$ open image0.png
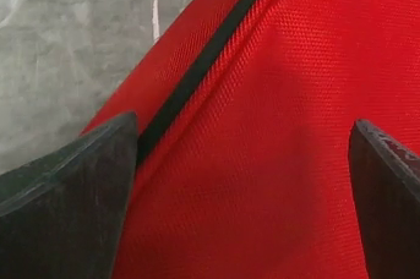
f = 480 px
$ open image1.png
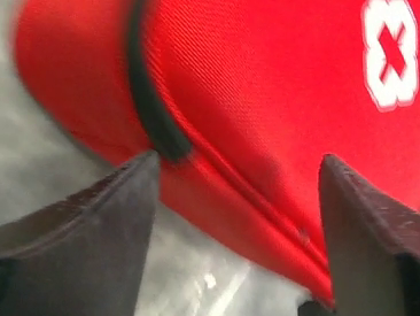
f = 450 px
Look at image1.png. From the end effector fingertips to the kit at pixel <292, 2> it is 67 millimeters.
